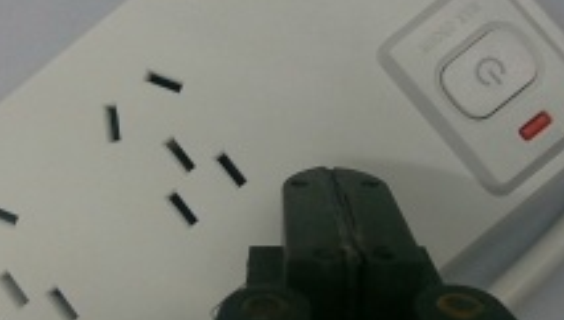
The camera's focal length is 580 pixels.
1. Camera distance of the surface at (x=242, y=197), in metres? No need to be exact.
0.12 metres
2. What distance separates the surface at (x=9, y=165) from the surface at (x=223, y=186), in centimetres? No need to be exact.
5 centimetres
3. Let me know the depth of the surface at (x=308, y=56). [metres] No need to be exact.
0.12 metres
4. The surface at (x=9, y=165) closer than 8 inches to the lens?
Yes
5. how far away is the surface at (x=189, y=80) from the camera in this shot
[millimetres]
120 millimetres
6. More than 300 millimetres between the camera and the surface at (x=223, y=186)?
No
